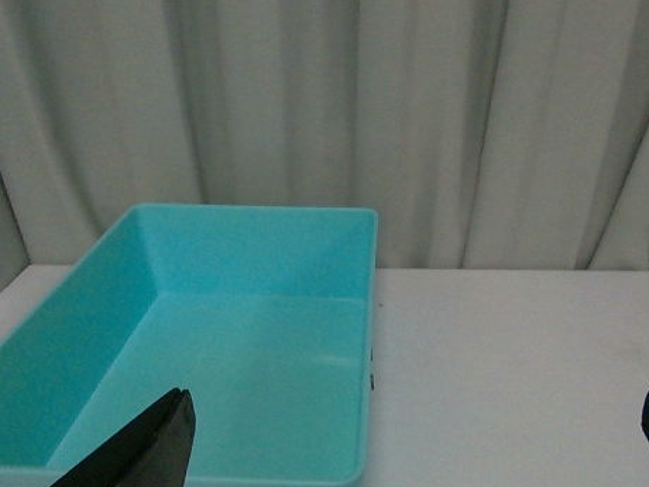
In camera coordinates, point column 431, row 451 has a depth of 0.405m.
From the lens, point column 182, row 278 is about 0.570m away.
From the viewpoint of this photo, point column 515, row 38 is 0.459m away.
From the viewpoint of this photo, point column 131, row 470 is 0.078m away.
